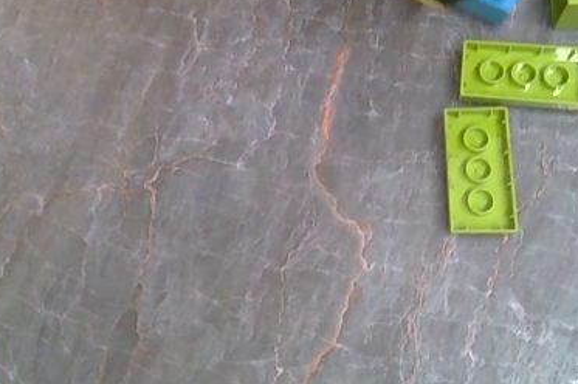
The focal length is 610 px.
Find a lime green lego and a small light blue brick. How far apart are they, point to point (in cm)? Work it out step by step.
Lime green lego: pixel (478, 133), depth ≈ 31.6 cm
Small light blue brick: pixel (491, 5), depth ≈ 32.1 cm
Offset across the image ≈ 6.8 cm
Depth offset = 32.1 − 31.6 = 0.5 cm
Straight-line distance = √(offset across the image² + depth offset²) = √(6.8² + 0.5²) = 6.8 cm
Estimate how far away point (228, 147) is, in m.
0.34
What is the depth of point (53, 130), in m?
0.37
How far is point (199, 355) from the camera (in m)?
0.31
